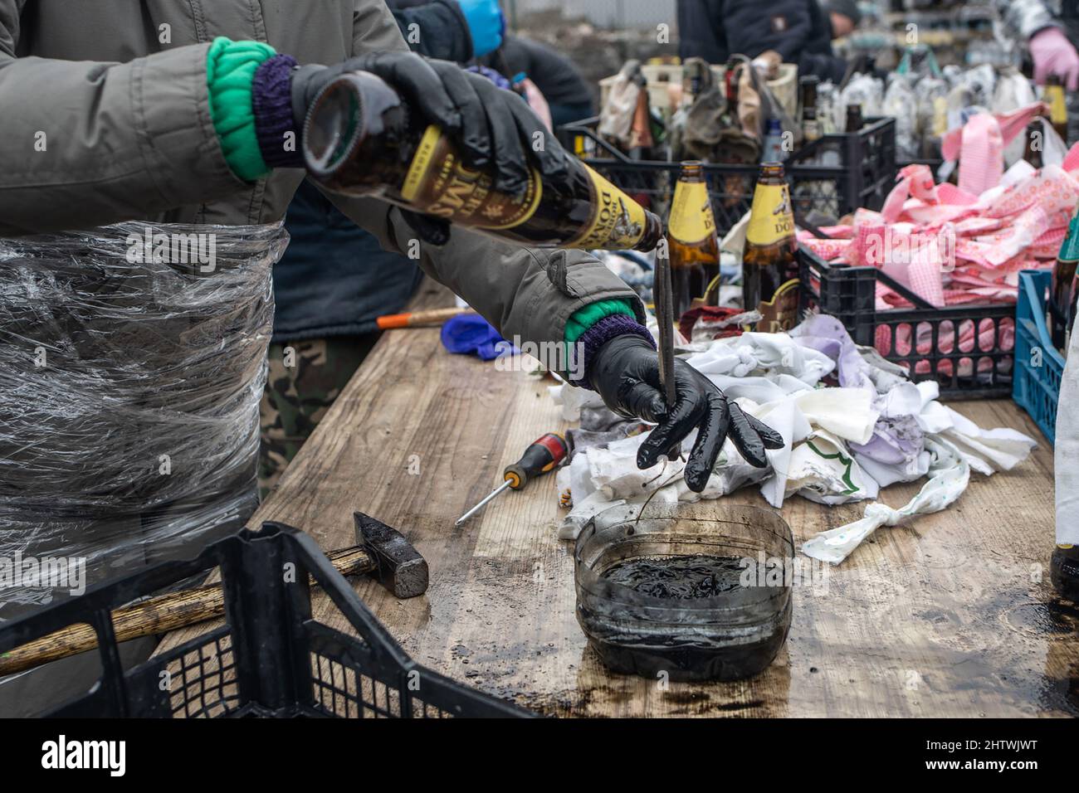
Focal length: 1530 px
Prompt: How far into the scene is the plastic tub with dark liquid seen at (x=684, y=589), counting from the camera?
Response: 115.7cm

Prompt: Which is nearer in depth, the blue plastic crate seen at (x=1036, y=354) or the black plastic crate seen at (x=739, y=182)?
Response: the blue plastic crate

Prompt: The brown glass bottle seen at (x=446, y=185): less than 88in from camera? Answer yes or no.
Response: yes

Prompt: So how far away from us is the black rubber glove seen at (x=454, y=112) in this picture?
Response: 103.2cm

